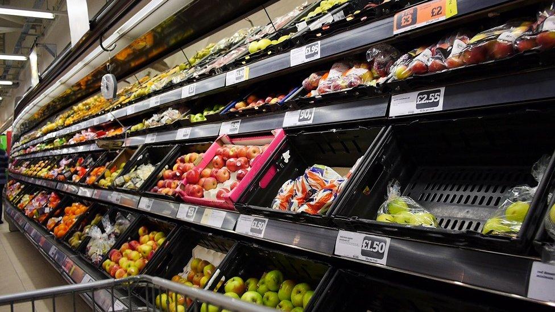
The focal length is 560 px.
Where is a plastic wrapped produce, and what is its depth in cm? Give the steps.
Position in the image: (515, 205)
Opposite edges: (494, 234), (549, 158)
Size in the image = √((549 - 494)² + (234 - 158)²) = 94 px
Actual size ≈ 17.9 cm
Depth = focal length · actual size / size in the image = 560 · 17.9 / 94 = 106.6 cm
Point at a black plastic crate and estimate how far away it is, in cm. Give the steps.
Position in the image: (302, 159)
Opposite edges: (238, 209), (379, 127)
Size in the image = √((379 - 238)² + (209 - 127)²) = 163 px
Actual size ≈ 48.3 cm
Depth = focal length · actual size / size in the image = 560 · 48.3 / 163 = 165.9 cm
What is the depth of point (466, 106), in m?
1.184
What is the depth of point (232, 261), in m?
1.619
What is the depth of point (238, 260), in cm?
163.3
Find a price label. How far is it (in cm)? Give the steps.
Position in the image: (362, 246)
Opposite edges: (335, 241), (387, 252)
Size in the image = √((387 - 335)² + (252 - 241)²) = 53 px
Actual size ≈ 10.9 cm
Depth = focal length · actual size / size in the image = 560 · 10.9 / 53 = 115.2 cm
